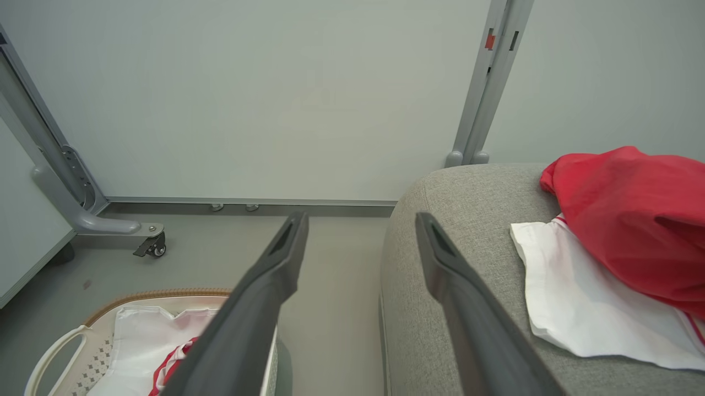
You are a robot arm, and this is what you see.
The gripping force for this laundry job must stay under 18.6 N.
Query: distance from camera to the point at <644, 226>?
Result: Roughly 154 mm.
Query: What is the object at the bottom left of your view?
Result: A cream-coloured basket
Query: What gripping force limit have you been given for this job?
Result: My gripping force must stay under 18.6 N.
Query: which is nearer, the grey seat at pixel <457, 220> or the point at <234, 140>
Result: The nearer one is the grey seat at pixel <457, 220>.
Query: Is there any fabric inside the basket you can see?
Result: Yes, there is fabric in the basket.
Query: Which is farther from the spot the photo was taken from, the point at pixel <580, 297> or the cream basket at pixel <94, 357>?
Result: I think the cream basket.
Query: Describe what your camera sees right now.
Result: My two dark gripper fingers point forward over a plain floor, with a light basket holding white and red cloth at the lower left. On the right is a grey upholstered surface with red and white fabric lying on it. Pale panels in metal frames stand behind, and a caster wheel shows on the left.
